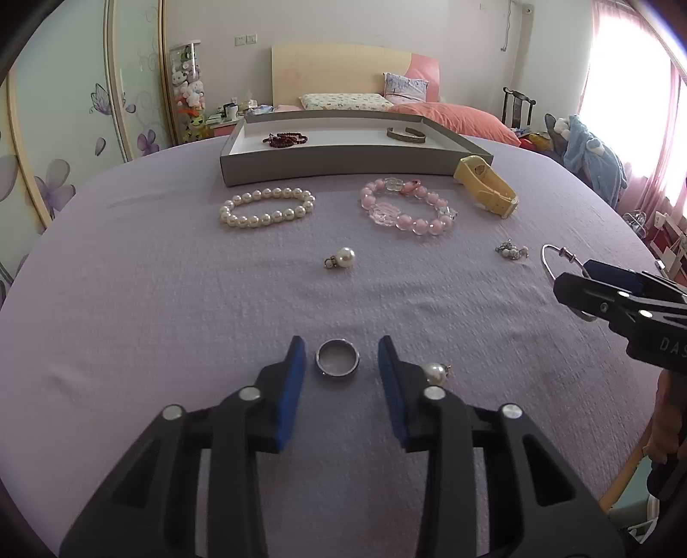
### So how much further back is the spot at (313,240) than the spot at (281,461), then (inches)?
3.8 in

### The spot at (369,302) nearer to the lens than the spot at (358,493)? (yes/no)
no

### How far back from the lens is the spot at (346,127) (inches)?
15.6 in

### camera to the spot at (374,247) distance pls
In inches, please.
7.3 in

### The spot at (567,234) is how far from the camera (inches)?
9.2 in

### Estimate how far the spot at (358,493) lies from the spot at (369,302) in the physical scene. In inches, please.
4.0 in

